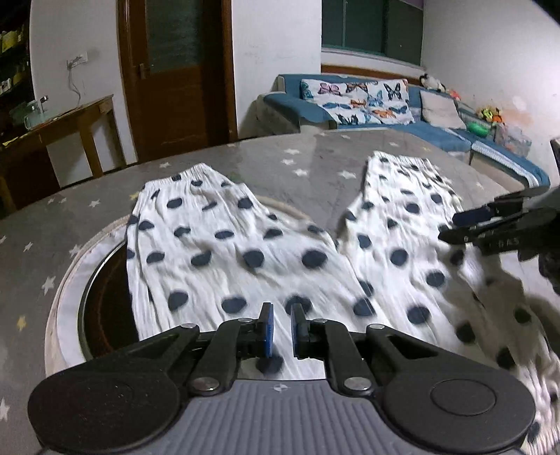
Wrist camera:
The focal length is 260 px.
**Which is nearer to the camera, would you say: the round inset @ x=102, y=280 or the blue sofa @ x=432, y=134?**
The round inset

**depth of the wooden door @ x=175, y=70
I need it in mm.**
1653 millimeters

**Depth check: is pixel x=205, y=377 in front of pixel x=136, y=304 from the camera's point of view?**
Yes

**What is the Euclidean distance between the blue sofa @ x=432, y=134 and pixel x=124, y=213, in mm?**
2317 millimeters

**Tell me the distance between the camera and pixel x=124, y=213. I need it in mm.**
314 millimeters

**Of pixel x=393, y=61 and pixel x=231, y=446, which lies nearer to the camera?**
Pixel x=231, y=446

